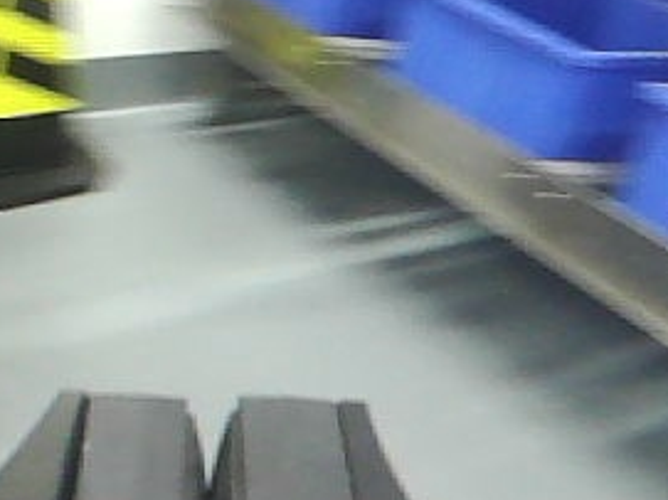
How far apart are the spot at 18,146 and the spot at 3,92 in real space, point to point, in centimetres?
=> about 10.4 centimetres
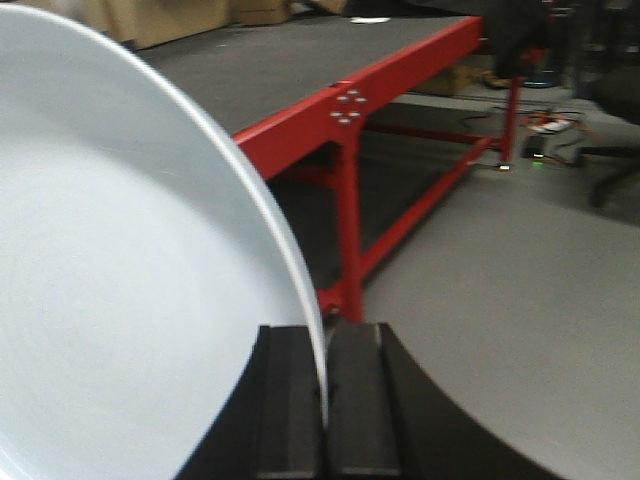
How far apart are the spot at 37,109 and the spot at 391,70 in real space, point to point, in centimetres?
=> about 100.2 centimetres
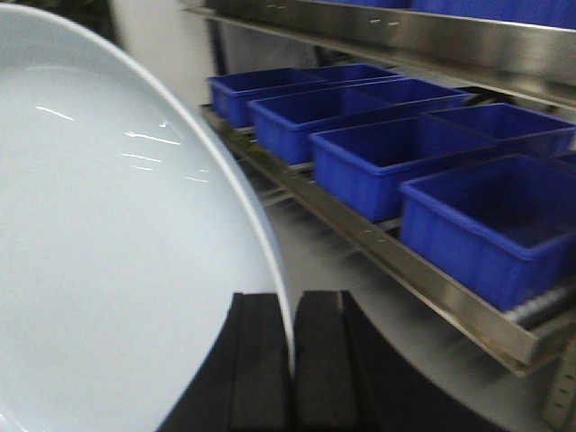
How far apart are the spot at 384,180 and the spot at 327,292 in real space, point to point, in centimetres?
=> about 103.5 centimetres
